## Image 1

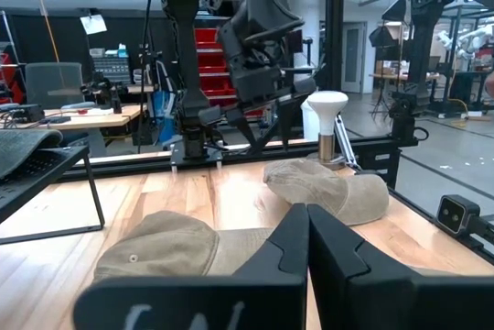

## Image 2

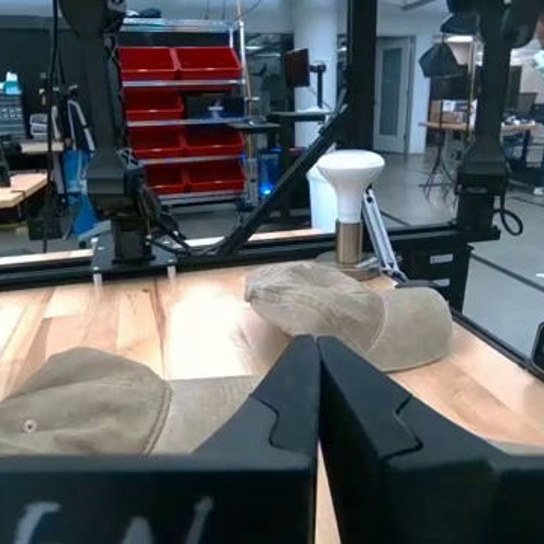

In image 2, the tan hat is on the right.
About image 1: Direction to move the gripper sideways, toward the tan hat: right.
